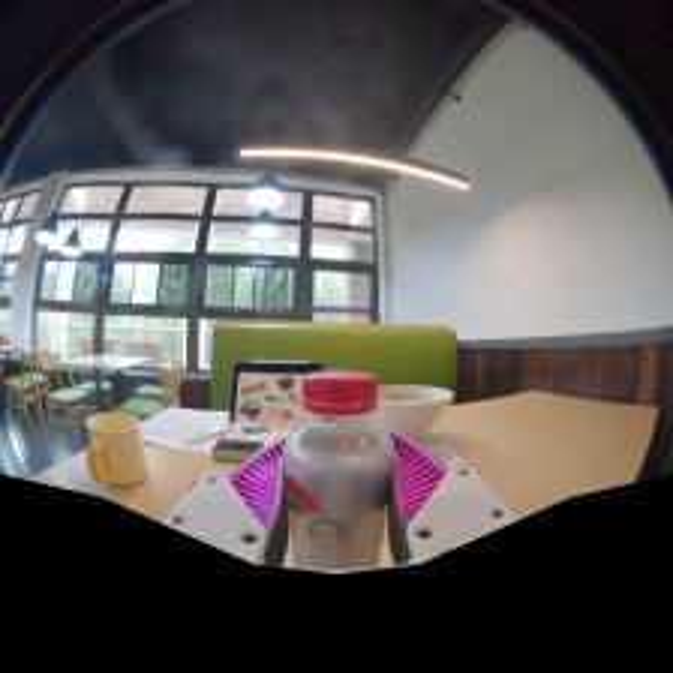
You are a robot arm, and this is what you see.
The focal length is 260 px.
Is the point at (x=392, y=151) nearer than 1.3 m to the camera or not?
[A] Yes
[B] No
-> B
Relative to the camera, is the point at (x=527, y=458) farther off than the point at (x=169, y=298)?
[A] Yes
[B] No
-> B
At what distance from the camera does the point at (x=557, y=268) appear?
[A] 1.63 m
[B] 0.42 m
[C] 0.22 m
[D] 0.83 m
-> D
